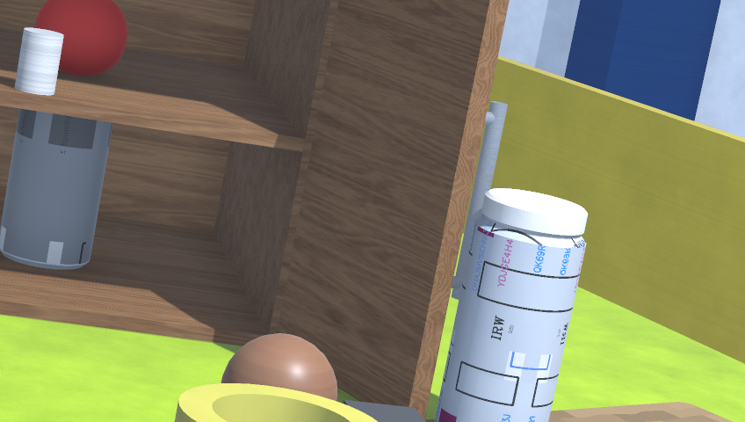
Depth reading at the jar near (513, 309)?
4.1 ft
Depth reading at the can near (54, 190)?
4.8 ft
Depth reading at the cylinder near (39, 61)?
4.5 ft
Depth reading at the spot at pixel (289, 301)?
4.6 ft
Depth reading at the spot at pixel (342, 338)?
4.4 ft
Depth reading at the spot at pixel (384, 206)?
4.3 ft
